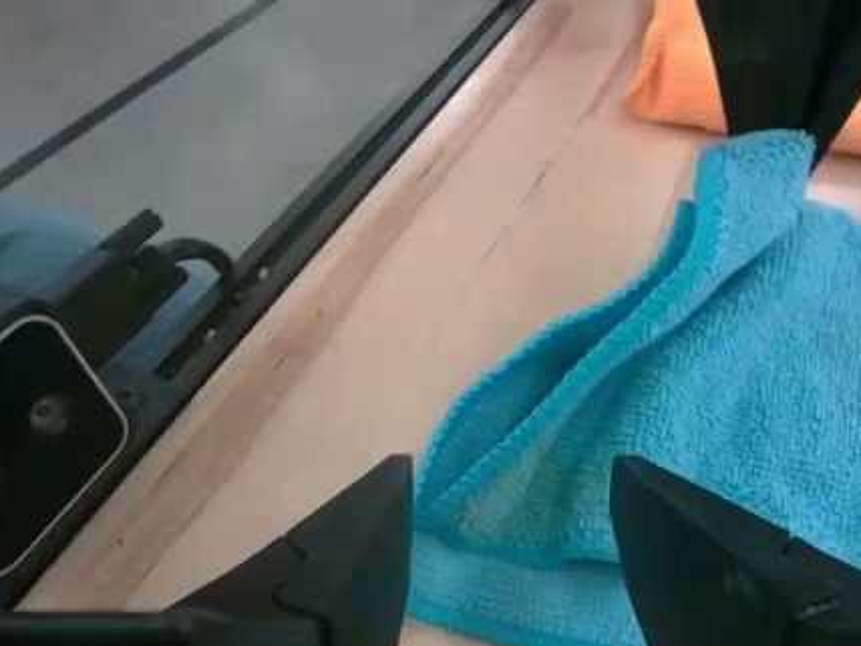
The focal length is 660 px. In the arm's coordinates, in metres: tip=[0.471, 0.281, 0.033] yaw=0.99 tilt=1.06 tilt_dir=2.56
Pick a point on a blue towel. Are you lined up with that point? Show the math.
Blue towel: at (839, 365)
Going straight down, the gripper lands at: (496, 586)
Gap right in the image ≈ 0.097 m
Gap up in the image ≈ 0.061 m
Image right, in the arm's axes = (cos(yaw), sin(yaw)) = (cos(0.99), sin(0.99)) = (0.549, 0.836)
Image up, in the arm's axes = (-sin(yaw), cos(yaw)) = (-0.836, 0.549)
Move = gap right × image right + gap up × image up = 0.097 × (0.549, 0.836) + 0.061 × (-0.836, 0.549) = (0.002, 0.115) m
New position = tip + move = (0.471, 0.281) + (0.002, 0.115) = (0.473, 0.396) m
Distance to move = √(0.002² + 0.115²) = 0.115 m
Lined up (within 0.02 m)? 0.115 ≥ 0.02, so no
